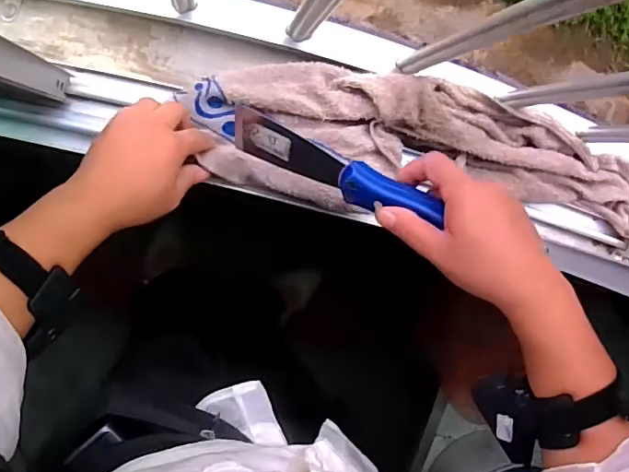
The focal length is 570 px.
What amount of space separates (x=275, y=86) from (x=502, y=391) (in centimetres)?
31.0

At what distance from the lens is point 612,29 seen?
6.894 ft

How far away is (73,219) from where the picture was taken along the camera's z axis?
338mm

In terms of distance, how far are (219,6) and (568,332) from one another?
412 mm

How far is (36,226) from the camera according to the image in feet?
1.064

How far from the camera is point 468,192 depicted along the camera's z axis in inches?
13.89

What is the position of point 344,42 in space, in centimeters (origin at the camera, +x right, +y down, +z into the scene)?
(3.1, -18.8, 52.9)

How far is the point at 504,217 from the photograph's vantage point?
345 millimetres

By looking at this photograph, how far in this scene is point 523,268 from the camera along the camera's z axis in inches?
12.90

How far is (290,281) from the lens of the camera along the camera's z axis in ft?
4.225

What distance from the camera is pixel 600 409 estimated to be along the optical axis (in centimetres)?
30.9

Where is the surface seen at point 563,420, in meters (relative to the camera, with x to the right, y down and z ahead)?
(0.159, 0.113, 0.318)

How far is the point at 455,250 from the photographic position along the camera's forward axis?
0.348m

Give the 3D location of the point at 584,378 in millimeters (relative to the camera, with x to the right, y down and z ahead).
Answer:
(166, 85, 309)
